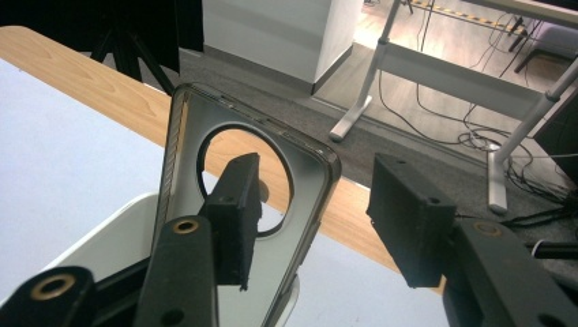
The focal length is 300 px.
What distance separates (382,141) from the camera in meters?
1.497

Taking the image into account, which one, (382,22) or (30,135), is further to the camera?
(382,22)

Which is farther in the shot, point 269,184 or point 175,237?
point 269,184

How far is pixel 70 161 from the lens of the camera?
0.947ft

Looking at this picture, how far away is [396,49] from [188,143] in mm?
1491

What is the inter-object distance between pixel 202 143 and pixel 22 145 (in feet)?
0.915

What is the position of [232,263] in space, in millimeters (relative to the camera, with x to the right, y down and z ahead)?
(-15, 26, 78)

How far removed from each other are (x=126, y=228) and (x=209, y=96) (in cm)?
8.5

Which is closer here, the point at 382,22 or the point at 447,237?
the point at 447,237

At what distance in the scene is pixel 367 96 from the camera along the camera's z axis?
174.2 centimetres

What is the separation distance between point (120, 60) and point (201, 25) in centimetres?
55.4

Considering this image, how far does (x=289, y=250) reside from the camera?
0.125 m

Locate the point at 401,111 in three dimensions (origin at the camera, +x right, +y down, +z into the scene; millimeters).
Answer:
(665, -307, 1742)

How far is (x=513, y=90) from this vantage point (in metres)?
1.298

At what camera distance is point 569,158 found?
1.305 m

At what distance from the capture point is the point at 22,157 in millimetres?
284

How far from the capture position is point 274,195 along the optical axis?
323mm
